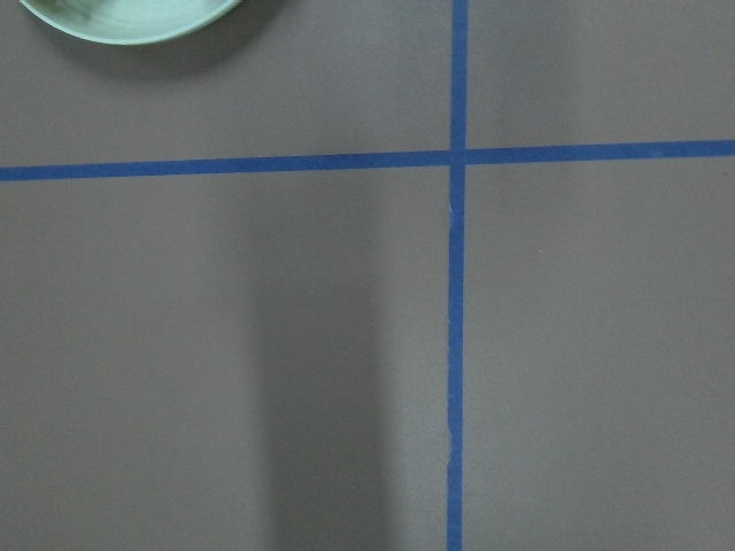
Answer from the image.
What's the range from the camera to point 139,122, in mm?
377

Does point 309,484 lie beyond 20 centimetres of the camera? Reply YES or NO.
YES.

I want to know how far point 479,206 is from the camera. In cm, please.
35.2

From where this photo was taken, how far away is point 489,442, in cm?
36.2

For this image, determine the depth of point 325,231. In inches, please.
14.4

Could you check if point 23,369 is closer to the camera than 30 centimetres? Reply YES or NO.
NO.

